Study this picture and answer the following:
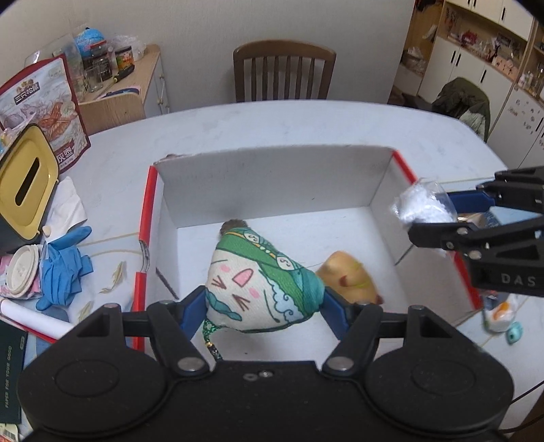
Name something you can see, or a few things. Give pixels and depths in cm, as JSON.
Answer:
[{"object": "table", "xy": [289, 126], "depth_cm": 45.6}, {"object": "cat-face sachet", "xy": [258, 284], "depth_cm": 12.4}, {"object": "yellow pouch", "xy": [350, 275], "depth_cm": 23.1}, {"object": "open red-and-white box", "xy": [272, 180], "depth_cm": 27.7}]

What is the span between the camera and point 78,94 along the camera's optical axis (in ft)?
1.522

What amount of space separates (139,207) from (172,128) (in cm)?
20.3

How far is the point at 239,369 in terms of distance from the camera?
59 mm

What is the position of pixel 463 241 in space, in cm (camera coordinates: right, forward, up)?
(11.1, 11.2, -0.5)

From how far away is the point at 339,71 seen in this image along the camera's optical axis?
1.072 metres

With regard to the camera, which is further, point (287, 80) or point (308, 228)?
point (287, 80)

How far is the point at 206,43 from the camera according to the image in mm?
816

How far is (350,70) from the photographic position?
1.074m

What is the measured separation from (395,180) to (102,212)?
39.9 cm

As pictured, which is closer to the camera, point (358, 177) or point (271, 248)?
point (271, 248)

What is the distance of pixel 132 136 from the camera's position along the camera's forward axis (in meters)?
0.427

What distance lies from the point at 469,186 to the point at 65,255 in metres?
0.708

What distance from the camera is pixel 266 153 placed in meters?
0.248

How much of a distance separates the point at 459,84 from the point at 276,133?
1.687 meters

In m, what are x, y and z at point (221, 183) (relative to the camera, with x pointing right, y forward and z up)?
(-0.048, 0.265, 0.052)

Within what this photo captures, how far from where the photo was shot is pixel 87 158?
389 millimetres

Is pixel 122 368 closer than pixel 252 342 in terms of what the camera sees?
Yes
